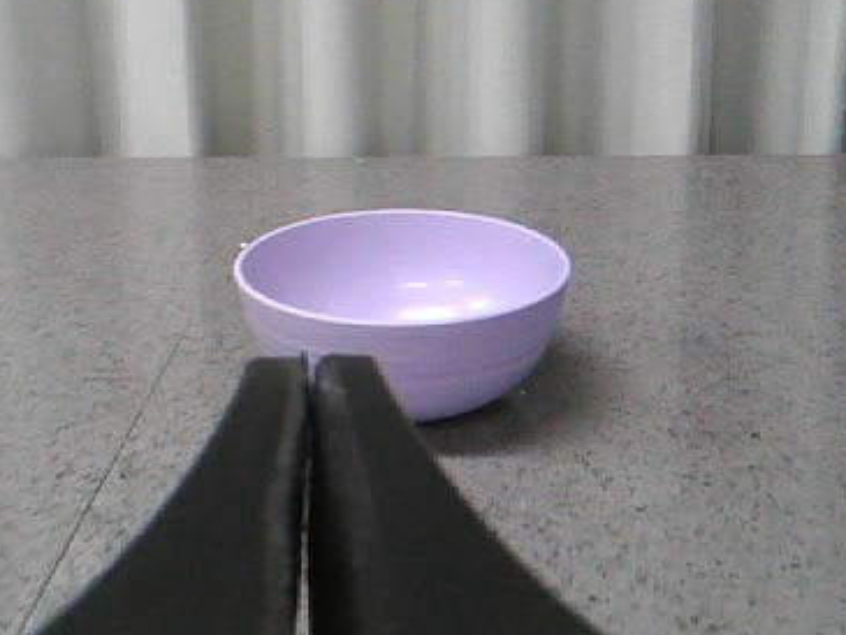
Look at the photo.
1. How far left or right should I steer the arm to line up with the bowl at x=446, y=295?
Probably 2.4 in to the right.
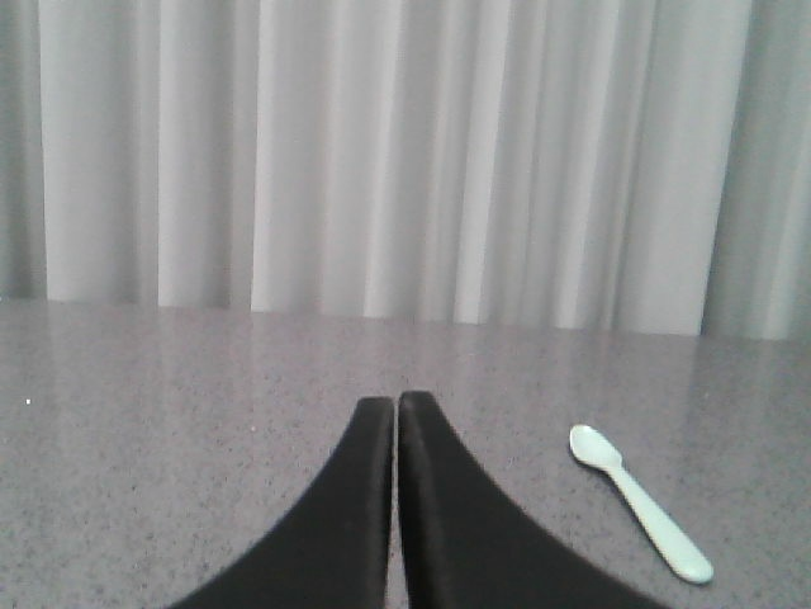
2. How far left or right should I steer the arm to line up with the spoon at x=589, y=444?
Probably 5.9 in to the right.
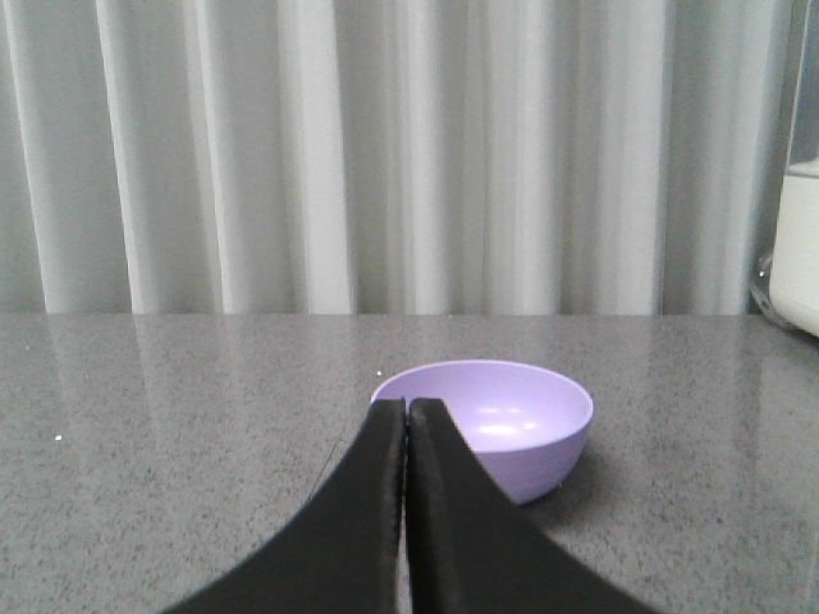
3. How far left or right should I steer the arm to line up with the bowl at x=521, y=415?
Probably 3.1 in to the right.
